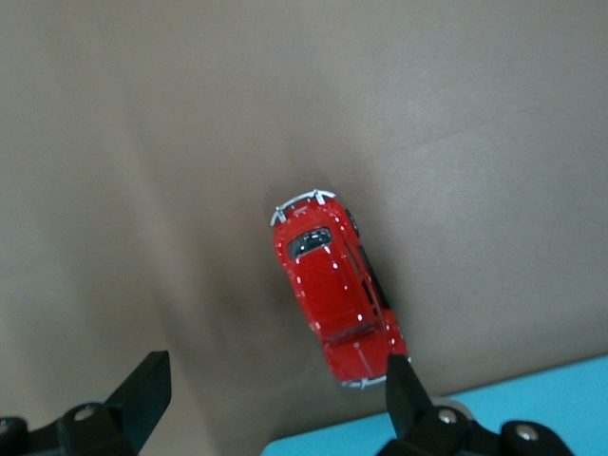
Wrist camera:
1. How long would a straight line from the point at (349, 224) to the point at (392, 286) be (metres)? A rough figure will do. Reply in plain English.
The point at (349, 224) and the point at (392, 286) sit about 0.05 metres from each other.
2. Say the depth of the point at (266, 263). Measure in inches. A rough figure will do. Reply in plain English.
The camera sees the point at (266, 263) at a depth of 9 inches.
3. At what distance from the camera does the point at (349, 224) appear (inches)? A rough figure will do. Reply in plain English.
The range from the camera to the point at (349, 224) is 8 inches.
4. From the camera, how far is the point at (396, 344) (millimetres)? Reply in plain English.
Relative to the camera, the point at (396, 344) sits at a depth of 196 millimetres.
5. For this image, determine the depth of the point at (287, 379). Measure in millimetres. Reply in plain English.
From the viewpoint of this photo, the point at (287, 379) is 229 millimetres away.
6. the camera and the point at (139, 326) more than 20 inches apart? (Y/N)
N.
